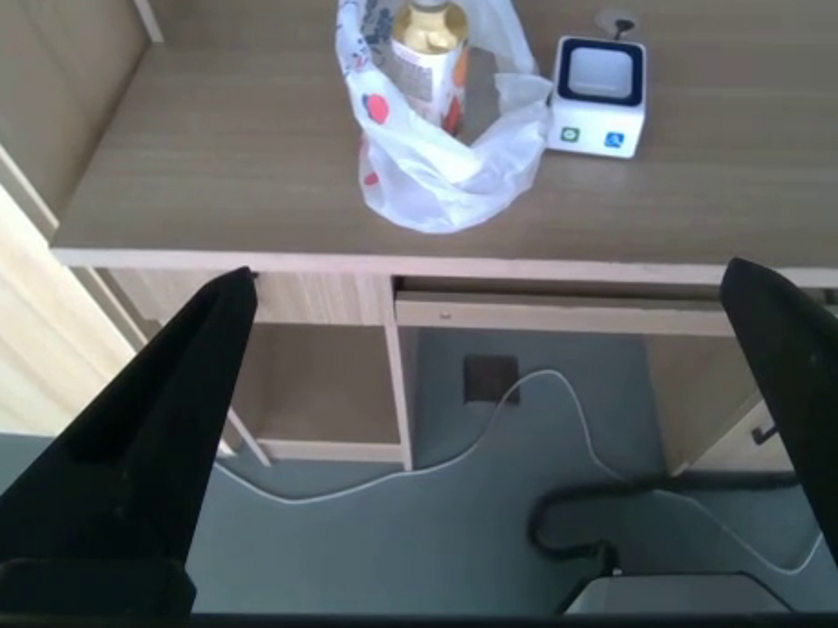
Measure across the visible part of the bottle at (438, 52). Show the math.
Physical span ≈ 6.6 cm
Opposite edges: (394, 52), (467, 52)
Span in pixels = 467 - 394 = 73 px
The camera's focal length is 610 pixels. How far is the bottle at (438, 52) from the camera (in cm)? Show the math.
Depth = focal length × physical span / span in pixels = 610 × 6.6 / 73 = 55.2 cm
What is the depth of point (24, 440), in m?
1.200
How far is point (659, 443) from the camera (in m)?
1.196
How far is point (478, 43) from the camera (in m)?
0.665
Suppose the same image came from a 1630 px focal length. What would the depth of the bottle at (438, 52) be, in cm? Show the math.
Depth = focal length × physical span / span in pixels = 1630 × 6.6 / 73 = 147.4 cm
